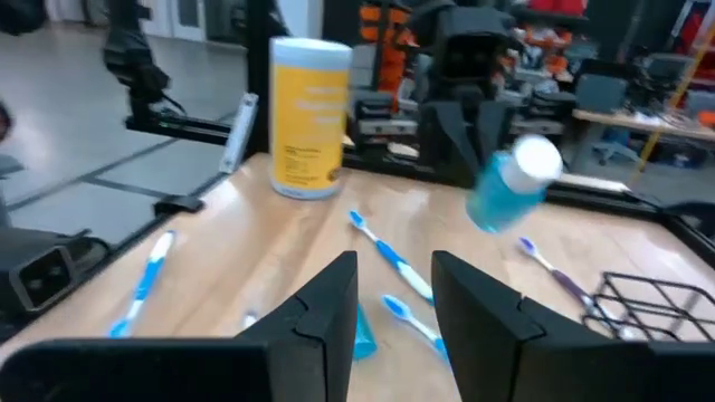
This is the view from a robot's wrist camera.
Prompt: If I'm facing the camera, should I look to my left or right of the toothbrush at (406, 271) to find the white cap at (532, 168)? Format: JSON
Response: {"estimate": "left"}

Prompt: If the hand sits mid-frame, which side of it, right or left, has less room to spare because of the white cap at (532, 168)? Format: JSON
Response: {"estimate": "right"}

Prompt: Suppose someone stood far beyond both objects, looking straight back toward the camera. Which would be farther from them, the white cap at (532, 168) or the toothbrush at (406, 271)? Format: JSON
Response: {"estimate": "the white cap"}

